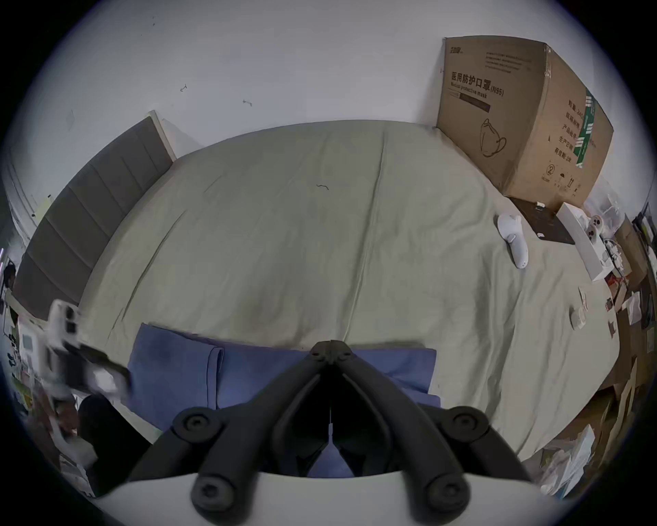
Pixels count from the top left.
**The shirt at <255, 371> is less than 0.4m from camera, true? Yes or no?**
Yes

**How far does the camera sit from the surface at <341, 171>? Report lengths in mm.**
About 448mm

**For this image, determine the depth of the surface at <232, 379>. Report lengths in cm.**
About 19.3cm

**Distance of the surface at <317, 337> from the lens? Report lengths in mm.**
About 231mm

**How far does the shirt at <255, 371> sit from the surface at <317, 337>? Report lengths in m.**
About 0.088m

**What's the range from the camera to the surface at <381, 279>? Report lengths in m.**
About 0.270m

